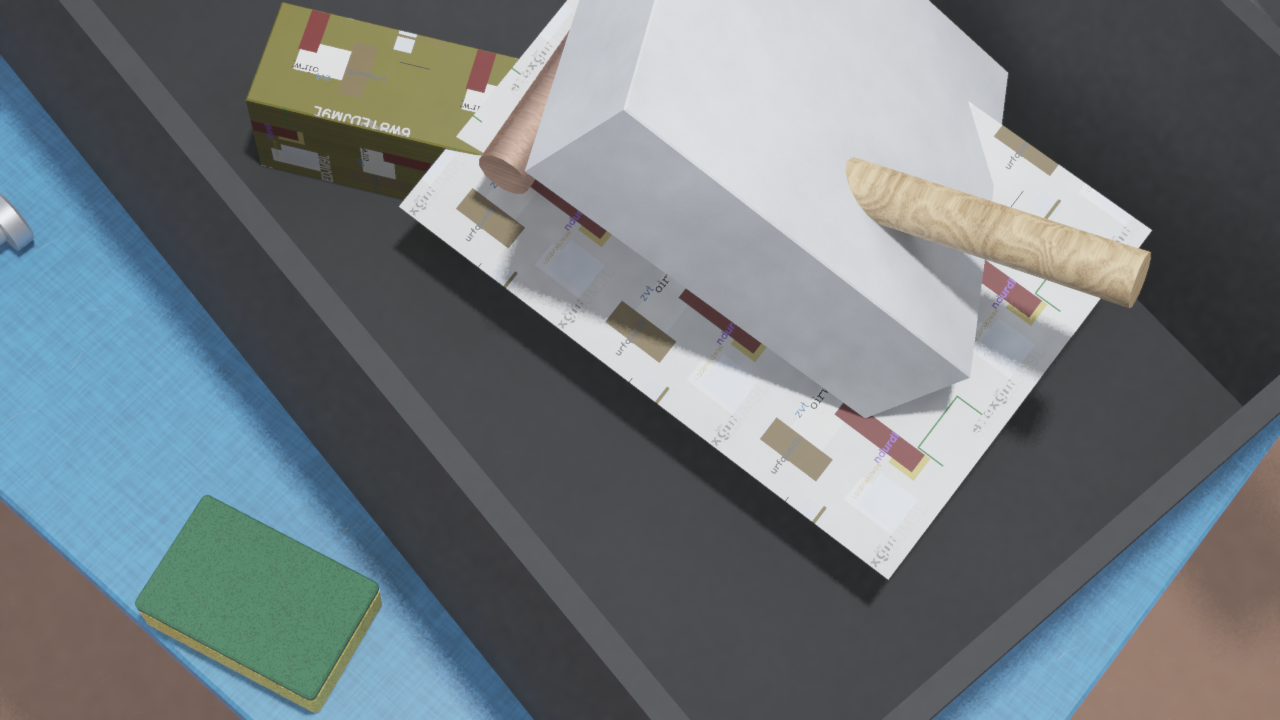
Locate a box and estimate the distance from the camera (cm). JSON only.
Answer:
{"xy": [762, 177], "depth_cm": 74.5}

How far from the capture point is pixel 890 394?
0.824 m

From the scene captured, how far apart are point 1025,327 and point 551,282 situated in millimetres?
228

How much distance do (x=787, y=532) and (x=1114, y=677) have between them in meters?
0.926

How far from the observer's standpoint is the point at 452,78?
894 millimetres

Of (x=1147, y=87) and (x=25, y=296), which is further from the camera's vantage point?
(x=25, y=296)

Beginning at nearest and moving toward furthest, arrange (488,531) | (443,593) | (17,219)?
(488,531) → (443,593) → (17,219)

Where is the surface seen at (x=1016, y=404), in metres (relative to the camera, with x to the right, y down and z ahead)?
(0.177, 0.021, 0.842)

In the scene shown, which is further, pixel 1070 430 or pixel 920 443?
pixel 1070 430

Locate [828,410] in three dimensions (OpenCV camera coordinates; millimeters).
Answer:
(89, 24, 846)

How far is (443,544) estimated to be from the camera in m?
0.756

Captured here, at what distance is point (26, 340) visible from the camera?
897 mm

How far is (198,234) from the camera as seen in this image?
2.586ft

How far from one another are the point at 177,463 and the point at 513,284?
0.188 metres

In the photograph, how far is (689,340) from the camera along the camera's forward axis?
0.856m

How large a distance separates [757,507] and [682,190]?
0.707ft

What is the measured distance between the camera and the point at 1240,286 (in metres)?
0.874

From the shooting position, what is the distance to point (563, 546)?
0.874 meters
